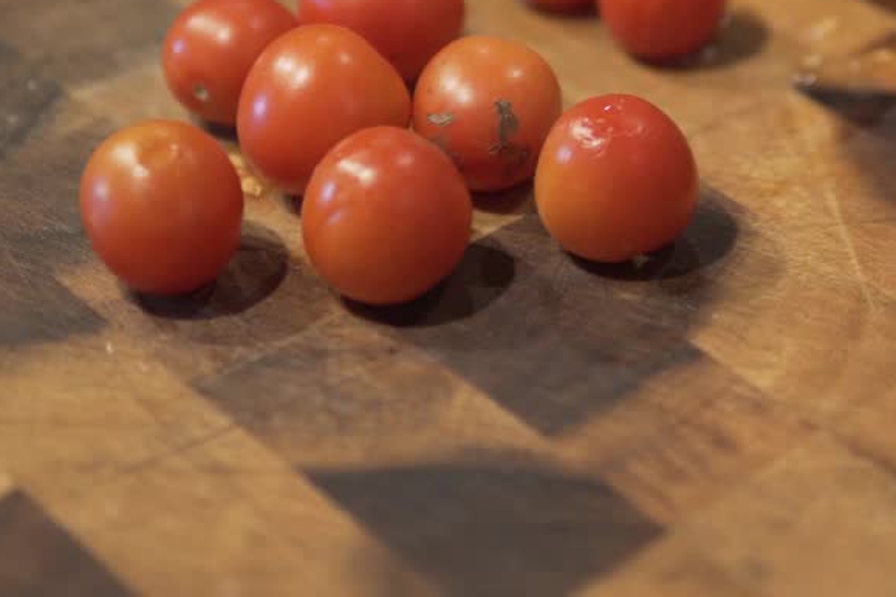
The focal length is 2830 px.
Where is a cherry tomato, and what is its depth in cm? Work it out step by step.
Location: (313, 101)
Edge pixels: (242, 150), (378, 54)
Size in the image = √((378 − 242)² + (150 − 54)²) = 166 px
True size ≈ 2.6 cm
Depth = focal length × true size ÷ size in the image = 2830 × 2.6 ÷ 166 = 44.3 cm
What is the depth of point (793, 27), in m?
0.491
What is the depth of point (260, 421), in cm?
41.0
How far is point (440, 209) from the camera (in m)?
0.424
